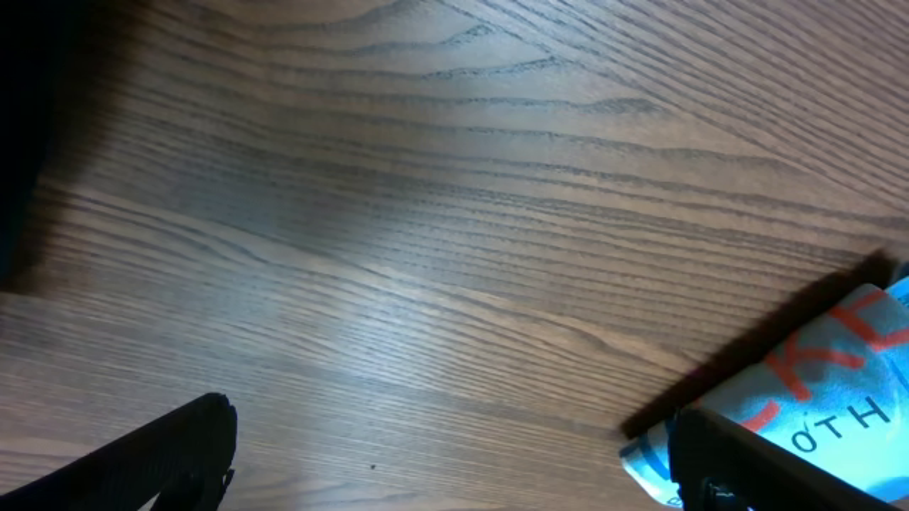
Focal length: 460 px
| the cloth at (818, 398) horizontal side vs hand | right |
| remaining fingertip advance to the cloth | 12.5 cm |
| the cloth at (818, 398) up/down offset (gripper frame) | down by 11.1 cm |
